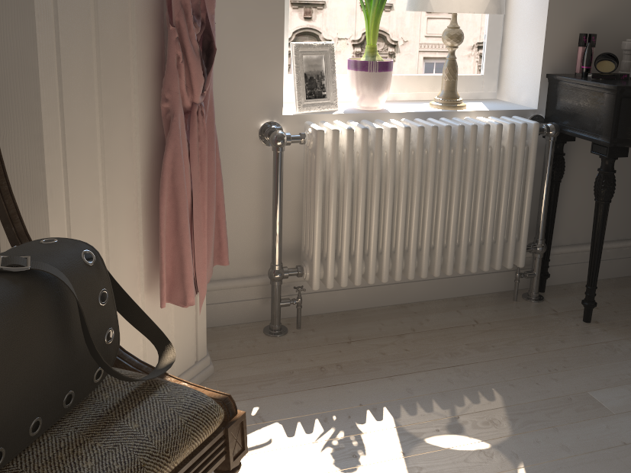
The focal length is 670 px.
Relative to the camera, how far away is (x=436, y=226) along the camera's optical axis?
223cm

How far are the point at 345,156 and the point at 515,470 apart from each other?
964mm

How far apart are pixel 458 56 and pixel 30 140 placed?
170cm

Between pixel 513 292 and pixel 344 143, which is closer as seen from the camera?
pixel 344 143

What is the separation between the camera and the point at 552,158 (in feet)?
7.66

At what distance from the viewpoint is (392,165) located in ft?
6.86

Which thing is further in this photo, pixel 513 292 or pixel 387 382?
pixel 513 292

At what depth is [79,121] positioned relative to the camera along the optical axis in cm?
137

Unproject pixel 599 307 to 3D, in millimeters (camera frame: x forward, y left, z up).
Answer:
(2470, -1033, -255)

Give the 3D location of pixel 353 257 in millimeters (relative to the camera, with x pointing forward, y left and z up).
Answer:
(2184, -123, -66)

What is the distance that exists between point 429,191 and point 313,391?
726 mm

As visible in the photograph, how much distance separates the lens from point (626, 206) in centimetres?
265

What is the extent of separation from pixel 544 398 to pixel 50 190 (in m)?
1.39

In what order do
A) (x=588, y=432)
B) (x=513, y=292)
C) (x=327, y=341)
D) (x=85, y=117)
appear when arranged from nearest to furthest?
(x=85, y=117) < (x=588, y=432) < (x=327, y=341) < (x=513, y=292)

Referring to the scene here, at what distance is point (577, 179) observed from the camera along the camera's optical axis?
253 cm

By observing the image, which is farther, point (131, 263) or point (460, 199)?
point (460, 199)

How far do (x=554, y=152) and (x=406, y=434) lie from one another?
1206 millimetres

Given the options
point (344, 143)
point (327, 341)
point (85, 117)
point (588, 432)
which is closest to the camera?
point (85, 117)

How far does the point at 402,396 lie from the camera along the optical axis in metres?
1.90

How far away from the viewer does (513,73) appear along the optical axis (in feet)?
8.19

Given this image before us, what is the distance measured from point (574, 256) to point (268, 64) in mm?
1439

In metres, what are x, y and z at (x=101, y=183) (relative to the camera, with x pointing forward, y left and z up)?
(1.47, 0.47, 0.12)

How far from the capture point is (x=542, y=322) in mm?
2344
